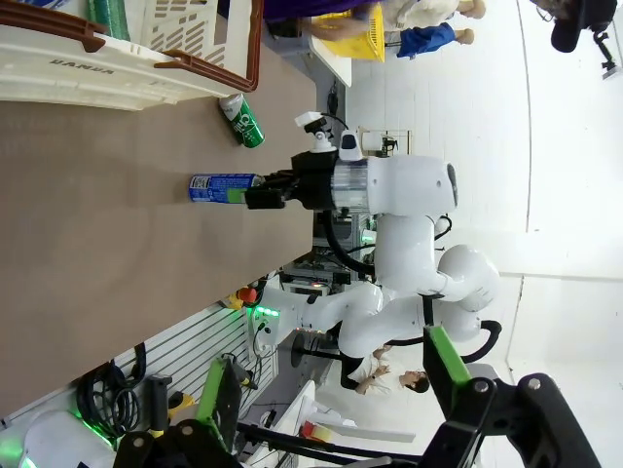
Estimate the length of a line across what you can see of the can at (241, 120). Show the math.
Actual span ~ 5.0 cm
Edge pixels: (231, 126), (253, 115)
Span in pixels = sqrt((253 - 231)**2 + (126 - 115)**2) = 25 px
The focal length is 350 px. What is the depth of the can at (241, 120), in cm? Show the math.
Distance = focal length * actual span / span in pixels = 350 * 5.0 / 25 = 70.0 cm
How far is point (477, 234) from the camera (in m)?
3.947
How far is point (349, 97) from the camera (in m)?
4.332
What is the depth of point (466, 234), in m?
4.004
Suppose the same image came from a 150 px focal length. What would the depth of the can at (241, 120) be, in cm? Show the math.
Distance = focal length * actual span / span in pixels = 150 * 5.0 / 25 = 30.0 cm
